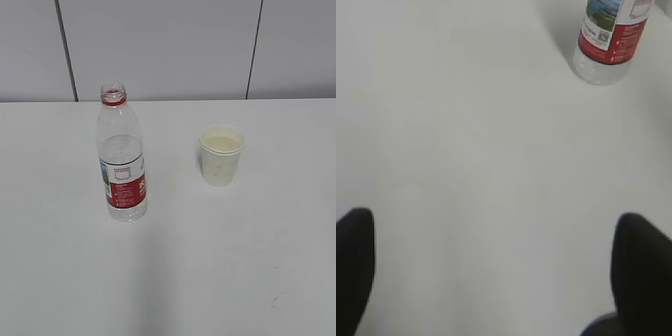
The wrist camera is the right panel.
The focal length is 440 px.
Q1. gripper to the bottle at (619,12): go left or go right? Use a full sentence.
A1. Compared with the jaws, the bottle at (619,12) is off to the right.

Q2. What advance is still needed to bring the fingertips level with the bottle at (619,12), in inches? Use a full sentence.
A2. Along where the gripper points, the separation between its tips and the bottle at (619,12) is 12 in.

